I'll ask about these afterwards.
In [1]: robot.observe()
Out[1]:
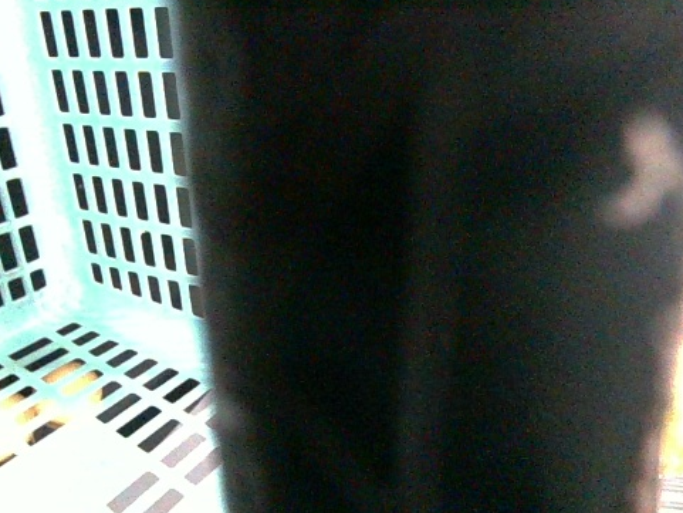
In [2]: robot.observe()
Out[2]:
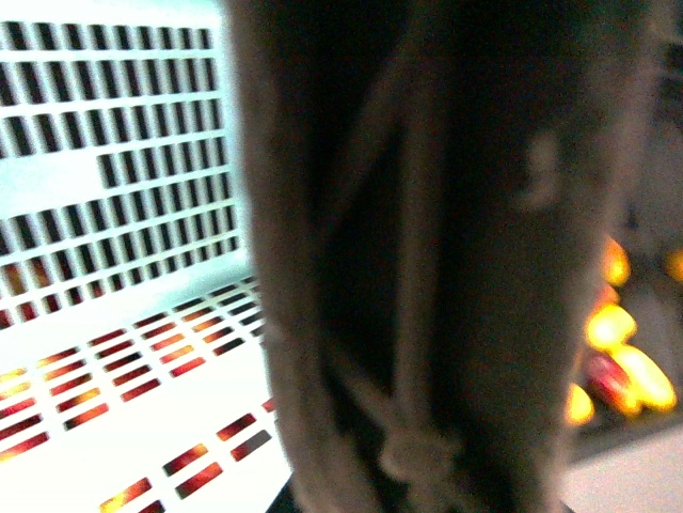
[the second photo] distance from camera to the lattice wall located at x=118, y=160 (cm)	26
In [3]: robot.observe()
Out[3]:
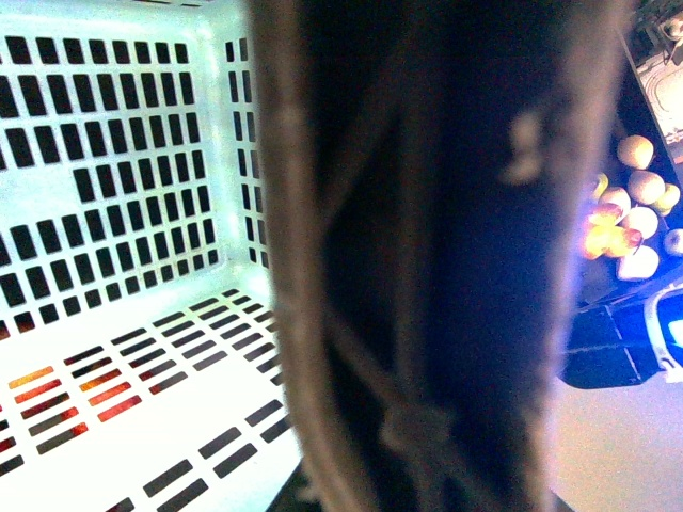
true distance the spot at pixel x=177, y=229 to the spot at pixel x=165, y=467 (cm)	17
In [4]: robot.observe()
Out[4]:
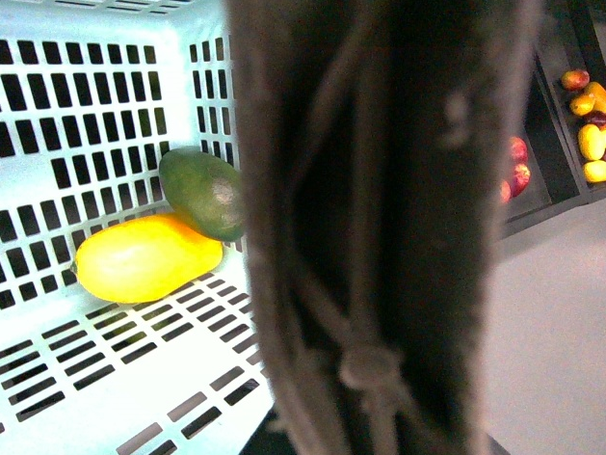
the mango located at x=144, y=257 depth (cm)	27
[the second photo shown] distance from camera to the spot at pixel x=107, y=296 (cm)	28
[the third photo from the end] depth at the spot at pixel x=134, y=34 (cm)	24
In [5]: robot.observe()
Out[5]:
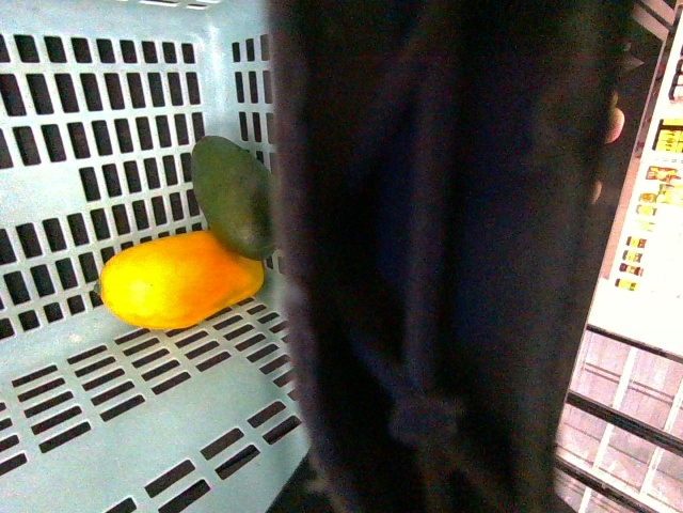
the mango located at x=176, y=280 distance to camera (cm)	28
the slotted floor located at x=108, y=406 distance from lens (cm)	25
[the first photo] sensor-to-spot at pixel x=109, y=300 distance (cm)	33
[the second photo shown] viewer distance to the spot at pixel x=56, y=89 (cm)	23
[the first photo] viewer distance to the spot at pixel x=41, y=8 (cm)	29
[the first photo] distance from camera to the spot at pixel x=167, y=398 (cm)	28
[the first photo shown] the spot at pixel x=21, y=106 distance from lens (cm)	31
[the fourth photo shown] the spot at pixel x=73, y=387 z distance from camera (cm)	23
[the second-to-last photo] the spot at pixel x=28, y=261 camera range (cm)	27
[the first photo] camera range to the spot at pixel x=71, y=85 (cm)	31
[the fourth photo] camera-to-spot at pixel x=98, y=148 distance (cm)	28
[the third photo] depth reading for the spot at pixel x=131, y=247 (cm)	29
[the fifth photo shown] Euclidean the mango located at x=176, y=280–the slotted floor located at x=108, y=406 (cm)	8
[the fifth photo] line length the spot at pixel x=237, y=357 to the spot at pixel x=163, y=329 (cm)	6
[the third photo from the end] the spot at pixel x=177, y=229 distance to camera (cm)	31
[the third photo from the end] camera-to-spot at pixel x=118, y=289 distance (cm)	29
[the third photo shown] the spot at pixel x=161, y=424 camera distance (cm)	23
